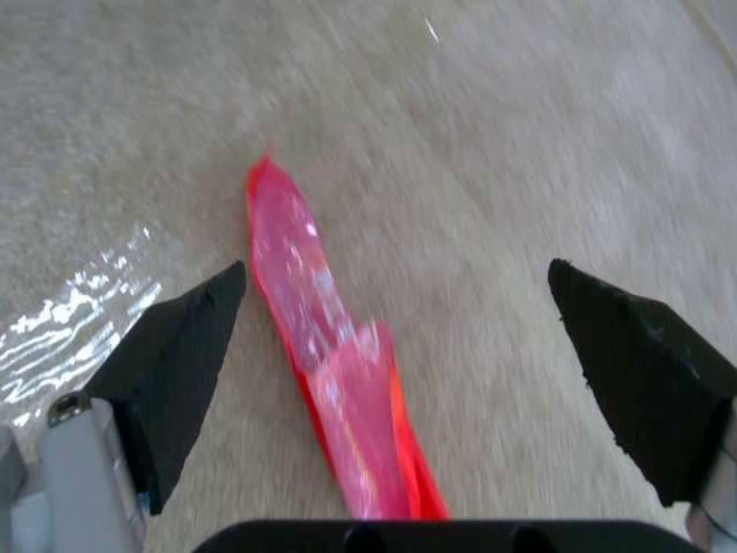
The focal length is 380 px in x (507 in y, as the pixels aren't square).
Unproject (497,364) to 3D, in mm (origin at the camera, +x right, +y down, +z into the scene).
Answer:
(99, 51, 292)

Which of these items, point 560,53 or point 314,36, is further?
point 560,53

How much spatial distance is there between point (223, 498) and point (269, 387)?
0.051 m

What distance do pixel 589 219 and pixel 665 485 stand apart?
1.150 feet

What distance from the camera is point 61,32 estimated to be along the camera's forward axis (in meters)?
0.235

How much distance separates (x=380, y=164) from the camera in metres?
0.301

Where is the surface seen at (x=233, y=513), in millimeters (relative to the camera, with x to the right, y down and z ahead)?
(-74, 96, 202)

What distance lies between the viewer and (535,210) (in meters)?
0.355

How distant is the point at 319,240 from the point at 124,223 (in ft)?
0.377

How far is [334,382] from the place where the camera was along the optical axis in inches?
8.08

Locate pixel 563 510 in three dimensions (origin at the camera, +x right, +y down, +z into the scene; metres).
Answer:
(0.145, 0.131, 0.280)

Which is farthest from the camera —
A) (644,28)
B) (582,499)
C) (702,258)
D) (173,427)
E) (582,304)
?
(644,28)

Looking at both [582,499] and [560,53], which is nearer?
[582,499]

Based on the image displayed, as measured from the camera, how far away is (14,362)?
0.604 ft

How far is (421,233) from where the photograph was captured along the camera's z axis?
0.977 feet

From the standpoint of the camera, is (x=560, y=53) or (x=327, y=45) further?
(x=560, y=53)

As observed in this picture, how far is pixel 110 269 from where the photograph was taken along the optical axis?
0.210 meters

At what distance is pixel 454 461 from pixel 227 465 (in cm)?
14.6

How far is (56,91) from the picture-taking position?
0.738ft

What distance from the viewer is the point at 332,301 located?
0.784 feet

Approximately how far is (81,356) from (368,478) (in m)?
0.157

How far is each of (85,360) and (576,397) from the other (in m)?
0.345

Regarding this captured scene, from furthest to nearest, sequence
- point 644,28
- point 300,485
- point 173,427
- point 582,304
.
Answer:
point 644,28 → point 300,485 → point 582,304 → point 173,427
